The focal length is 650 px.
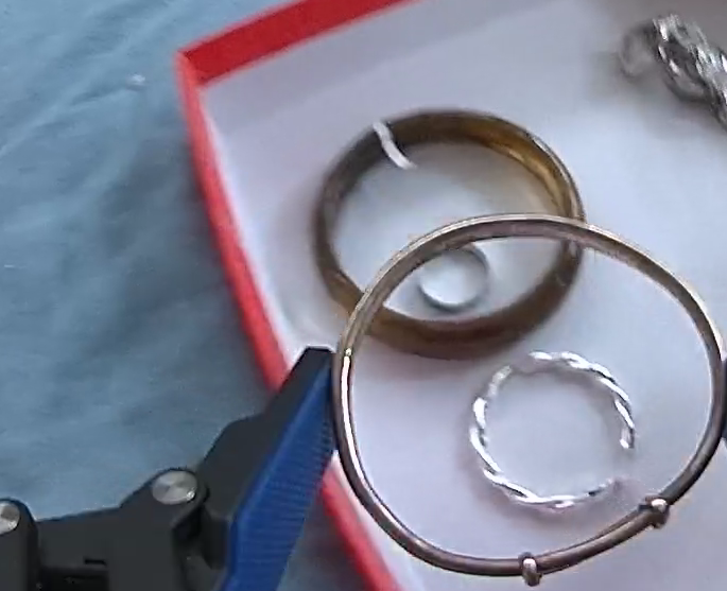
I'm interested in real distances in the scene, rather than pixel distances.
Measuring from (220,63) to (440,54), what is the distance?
0.07m

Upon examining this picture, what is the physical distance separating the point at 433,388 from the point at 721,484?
0.08 metres

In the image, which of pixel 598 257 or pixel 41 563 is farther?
pixel 598 257

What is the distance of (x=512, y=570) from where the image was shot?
100 millimetres

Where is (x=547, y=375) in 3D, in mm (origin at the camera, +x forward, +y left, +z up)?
(160, -45, -21)

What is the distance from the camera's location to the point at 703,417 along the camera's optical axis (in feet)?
0.48

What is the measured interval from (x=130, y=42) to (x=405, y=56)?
11.6 cm

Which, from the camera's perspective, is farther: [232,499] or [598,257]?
[598,257]

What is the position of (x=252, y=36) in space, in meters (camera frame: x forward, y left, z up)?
(0.184, 0.036, 0.075)

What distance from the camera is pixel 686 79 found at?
0.18 meters

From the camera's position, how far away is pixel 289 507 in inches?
3.80

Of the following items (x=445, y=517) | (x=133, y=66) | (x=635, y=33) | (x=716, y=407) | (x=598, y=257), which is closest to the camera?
(x=716, y=407)

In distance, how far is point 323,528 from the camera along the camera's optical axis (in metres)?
0.15

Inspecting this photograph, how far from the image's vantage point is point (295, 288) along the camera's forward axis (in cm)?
17.9

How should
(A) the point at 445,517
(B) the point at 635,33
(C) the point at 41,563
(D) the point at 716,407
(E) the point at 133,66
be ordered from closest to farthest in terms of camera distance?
(C) the point at 41,563, (D) the point at 716,407, (A) the point at 445,517, (B) the point at 635,33, (E) the point at 133,66

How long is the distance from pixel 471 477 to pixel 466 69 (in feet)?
0.43

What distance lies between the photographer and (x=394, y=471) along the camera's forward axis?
156mm

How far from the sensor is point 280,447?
0.10m

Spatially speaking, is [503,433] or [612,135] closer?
[503,433]

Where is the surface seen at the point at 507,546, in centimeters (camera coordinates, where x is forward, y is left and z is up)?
(14.4, -3.1, -6.0)

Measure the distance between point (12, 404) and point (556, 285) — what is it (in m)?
0.16

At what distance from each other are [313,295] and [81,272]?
76 mm

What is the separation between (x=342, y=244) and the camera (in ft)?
0.60
